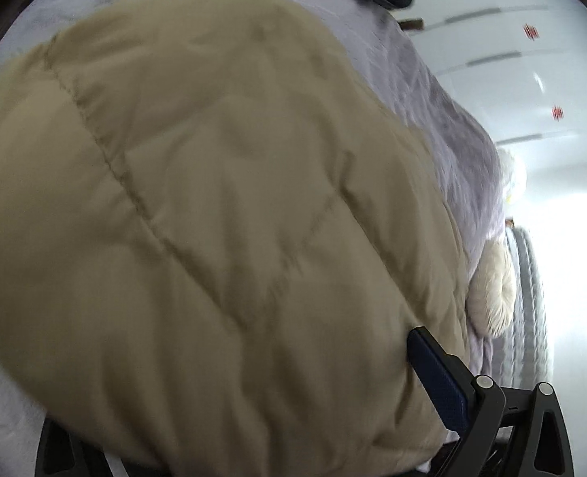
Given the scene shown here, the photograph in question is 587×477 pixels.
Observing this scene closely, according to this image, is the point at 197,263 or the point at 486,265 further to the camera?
the point at 486,265

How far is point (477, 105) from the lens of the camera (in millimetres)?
1361

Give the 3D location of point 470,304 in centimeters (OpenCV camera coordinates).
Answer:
(58.7, 21.0, 65.6)

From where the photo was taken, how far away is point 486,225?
59.6 centimetres

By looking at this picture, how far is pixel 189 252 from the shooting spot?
71mm

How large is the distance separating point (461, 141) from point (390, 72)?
31.9cm

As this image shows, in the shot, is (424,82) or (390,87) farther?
(424,82)

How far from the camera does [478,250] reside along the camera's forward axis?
0.590 metres

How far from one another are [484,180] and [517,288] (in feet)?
2.856

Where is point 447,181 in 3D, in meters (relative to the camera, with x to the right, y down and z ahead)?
(0.321, -0.127, 0.447)

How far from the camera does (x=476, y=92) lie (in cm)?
129.2

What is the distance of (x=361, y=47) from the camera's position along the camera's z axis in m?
0.302

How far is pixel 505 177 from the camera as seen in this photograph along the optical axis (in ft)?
4.493

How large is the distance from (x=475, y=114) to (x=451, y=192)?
1700mm

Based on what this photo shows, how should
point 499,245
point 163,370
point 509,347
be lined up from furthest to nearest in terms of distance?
point 509,347 > point 499,245 > point 163,370

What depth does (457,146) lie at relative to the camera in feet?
1.789

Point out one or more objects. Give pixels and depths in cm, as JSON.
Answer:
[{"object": "purple bed cover", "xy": [455, 133], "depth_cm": 54.5}]

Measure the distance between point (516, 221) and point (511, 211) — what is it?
0.113 meters
